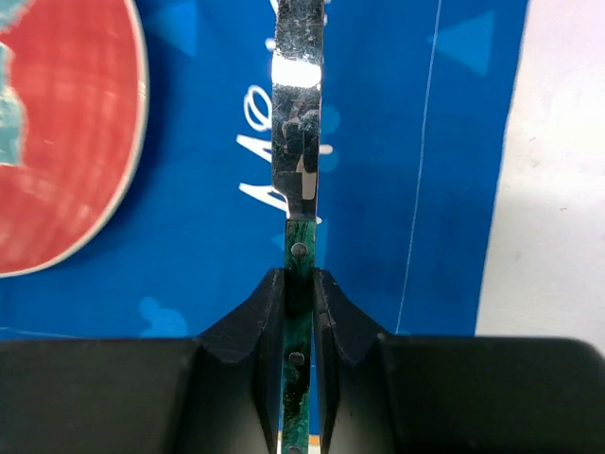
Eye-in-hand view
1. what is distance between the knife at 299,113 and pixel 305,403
Roughly 11.6 cm.
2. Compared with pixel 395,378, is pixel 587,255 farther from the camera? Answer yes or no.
Yes.
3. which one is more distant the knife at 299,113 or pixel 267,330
The knife at 299,113.
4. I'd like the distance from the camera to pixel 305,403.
Roughly 15.5 cm.
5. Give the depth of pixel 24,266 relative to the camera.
Roughly 21.0 cm.
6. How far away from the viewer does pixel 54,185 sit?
Roughly 21.3 cm.
